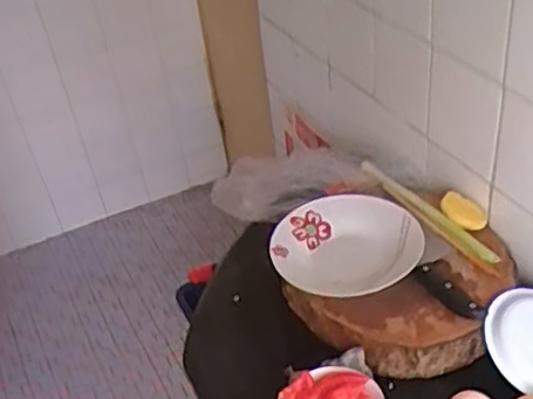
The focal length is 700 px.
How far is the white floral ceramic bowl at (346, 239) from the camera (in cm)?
94.6
